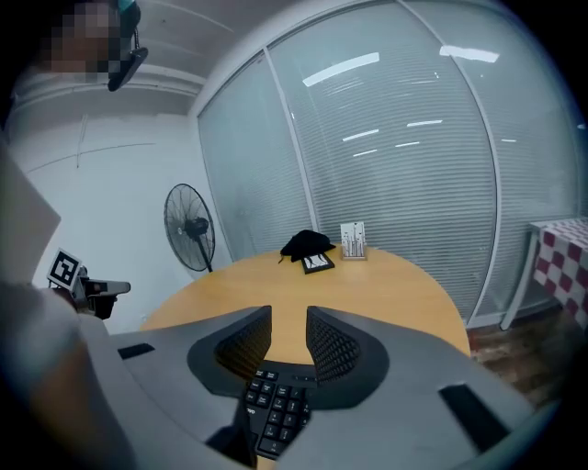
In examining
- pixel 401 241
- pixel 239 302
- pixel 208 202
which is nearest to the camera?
pixel 239 302

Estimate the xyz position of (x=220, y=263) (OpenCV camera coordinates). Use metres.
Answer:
(-0.797, 0.280, 1.422)

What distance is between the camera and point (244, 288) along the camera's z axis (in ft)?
1.588

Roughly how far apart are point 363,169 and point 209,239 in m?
1.296

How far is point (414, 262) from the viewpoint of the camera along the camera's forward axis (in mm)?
610

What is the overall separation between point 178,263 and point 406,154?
1.963 metres

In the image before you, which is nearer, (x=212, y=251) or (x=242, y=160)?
(x=242, y=160)

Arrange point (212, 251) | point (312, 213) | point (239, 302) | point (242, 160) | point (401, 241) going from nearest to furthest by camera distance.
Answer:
point (239, 302)
point (401, 241)
point (312, 213)
point (242, 160)
point (212, 251)

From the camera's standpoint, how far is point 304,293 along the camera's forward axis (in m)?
0.383

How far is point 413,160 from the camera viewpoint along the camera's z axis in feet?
1.584

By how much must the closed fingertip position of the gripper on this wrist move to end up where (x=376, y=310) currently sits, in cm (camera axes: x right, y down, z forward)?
(18.4, 10.1, 14.6)

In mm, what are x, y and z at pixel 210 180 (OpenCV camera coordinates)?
(-873, -615, 1287)

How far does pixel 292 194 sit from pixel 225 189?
0.737m

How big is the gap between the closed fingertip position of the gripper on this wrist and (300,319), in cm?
22.6

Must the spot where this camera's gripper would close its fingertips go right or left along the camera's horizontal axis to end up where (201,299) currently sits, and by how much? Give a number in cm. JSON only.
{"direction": "left", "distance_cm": 34.6}

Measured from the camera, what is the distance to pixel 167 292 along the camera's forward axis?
1.068 metres

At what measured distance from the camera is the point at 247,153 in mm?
950

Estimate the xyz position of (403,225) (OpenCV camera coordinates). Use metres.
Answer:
(0.560, -0.067, 0.600)

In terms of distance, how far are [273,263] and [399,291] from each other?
525 millimetres

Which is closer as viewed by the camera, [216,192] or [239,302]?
[239,302]

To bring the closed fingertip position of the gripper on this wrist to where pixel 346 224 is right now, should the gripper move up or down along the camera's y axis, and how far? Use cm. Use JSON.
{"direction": "up", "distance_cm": 10.7}

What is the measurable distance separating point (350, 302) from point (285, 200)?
76.1 centimetres

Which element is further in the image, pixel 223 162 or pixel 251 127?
pixel 223 162

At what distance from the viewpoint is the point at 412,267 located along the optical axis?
0.337 m

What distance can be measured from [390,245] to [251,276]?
71.8cm

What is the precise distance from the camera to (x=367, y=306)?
0.273 m

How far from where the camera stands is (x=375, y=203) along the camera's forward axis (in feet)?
2.119
